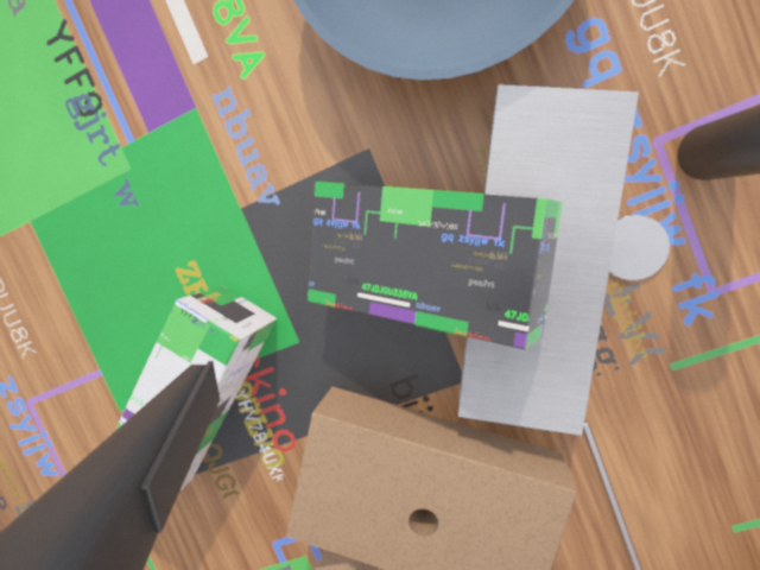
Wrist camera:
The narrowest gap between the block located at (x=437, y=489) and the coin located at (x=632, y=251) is 73 mm.
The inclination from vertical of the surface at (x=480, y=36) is 49°.
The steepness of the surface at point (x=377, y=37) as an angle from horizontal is 44°.
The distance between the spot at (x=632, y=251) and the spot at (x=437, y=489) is 112 mm.
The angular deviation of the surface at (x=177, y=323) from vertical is 90°.
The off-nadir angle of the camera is 13°.
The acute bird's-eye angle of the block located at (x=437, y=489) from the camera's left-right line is 13°.
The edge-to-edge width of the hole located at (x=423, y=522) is 11 mm.
